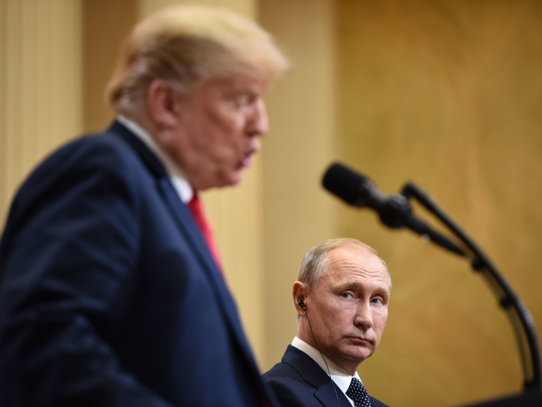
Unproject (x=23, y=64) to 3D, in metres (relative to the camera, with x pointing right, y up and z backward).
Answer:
(-1.57, 0.88, -9.78)

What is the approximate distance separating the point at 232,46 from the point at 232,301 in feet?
1.43

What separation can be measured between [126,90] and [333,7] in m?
10.1

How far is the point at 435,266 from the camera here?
12.4m

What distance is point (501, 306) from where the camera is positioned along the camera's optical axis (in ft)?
15.0

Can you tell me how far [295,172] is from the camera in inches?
471

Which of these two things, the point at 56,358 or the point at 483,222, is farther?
the point at 483,222

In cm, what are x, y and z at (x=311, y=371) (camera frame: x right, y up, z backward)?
(9, -38, -347)

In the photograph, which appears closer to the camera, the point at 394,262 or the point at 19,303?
the point at 19,303

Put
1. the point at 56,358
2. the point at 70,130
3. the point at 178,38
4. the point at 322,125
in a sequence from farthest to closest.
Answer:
the point at 322,125, the point at 70,130, the point at 178,38, the point at 56,358

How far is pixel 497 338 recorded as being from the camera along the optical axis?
1218 cm

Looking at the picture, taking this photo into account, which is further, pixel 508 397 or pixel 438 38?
pixel 438 38

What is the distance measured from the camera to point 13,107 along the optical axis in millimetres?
9686

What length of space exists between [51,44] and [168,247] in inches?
309

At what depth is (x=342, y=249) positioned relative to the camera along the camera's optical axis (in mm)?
3597

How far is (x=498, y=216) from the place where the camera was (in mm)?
12863

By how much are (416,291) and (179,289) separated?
10.0 meters

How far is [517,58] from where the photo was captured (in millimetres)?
13263

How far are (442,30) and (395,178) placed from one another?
1.42m

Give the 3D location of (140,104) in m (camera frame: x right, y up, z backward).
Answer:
(-0.23, 0.17, -2.72)

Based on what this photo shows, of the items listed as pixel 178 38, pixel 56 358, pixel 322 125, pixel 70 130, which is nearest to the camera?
pixel 56 358

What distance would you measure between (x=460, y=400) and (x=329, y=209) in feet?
5.94

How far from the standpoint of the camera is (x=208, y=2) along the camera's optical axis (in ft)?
34.2
